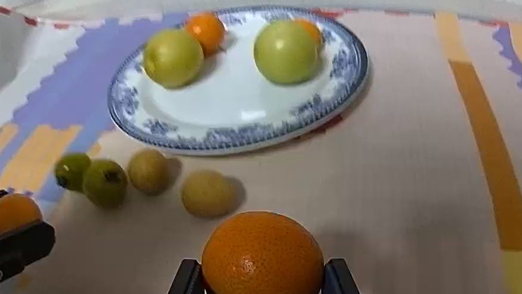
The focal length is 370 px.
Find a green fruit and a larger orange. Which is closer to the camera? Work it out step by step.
Green fruit: pixel (285, 51), depth ~ 25.7 cm
Larger orange: pixel (262, 266), depth ~ 10.3 cm
Compare the depths: 10.3 < 25.7
Closer to the camera: larger orange
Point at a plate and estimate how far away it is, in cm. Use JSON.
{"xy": [232, 110], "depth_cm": 26.5}
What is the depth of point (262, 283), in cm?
10.2
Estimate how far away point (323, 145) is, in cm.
23.5
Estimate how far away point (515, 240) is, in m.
0.169
